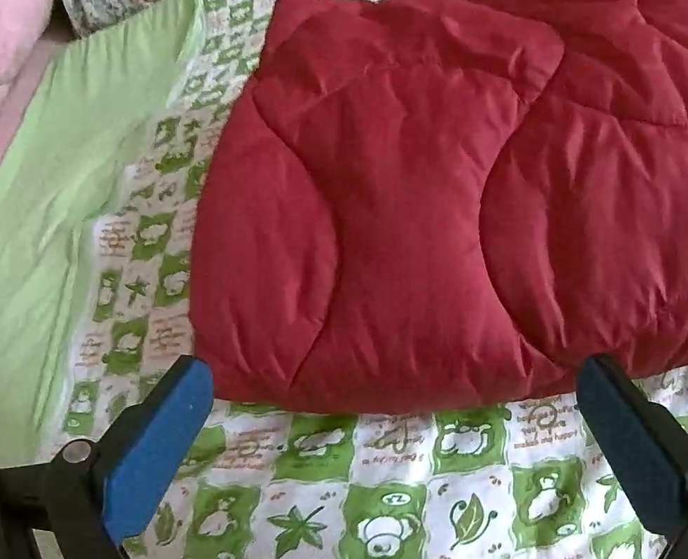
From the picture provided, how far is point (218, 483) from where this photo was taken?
7.97 inches

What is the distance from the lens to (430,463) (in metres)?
0.20

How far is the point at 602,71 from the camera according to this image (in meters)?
0.17

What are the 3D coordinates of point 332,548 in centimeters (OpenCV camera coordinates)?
(-0.8, 12.1, 16.8)

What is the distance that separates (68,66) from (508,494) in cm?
80.5

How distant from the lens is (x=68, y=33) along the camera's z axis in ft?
1.91

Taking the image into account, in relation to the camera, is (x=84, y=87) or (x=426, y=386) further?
(x=84, y=87)

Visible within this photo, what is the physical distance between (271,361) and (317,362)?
22mm

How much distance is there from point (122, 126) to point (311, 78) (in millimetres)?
354

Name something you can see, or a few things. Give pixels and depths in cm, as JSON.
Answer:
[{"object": "red quilt", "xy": [526, 194], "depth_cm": 16.2}]

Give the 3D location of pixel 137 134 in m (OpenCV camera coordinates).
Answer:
(-0.235, -0.153, 0.426)

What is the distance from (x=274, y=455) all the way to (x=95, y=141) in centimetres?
45.0

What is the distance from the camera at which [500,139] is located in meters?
0.17

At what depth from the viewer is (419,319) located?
0.545 feet

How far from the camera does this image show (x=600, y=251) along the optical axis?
146 millimetres

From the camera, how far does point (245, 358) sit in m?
0.19

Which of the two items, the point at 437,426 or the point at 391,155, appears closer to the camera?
the point at 391,155

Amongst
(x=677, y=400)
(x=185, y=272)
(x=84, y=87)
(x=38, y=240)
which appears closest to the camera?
(x=677, y=400)
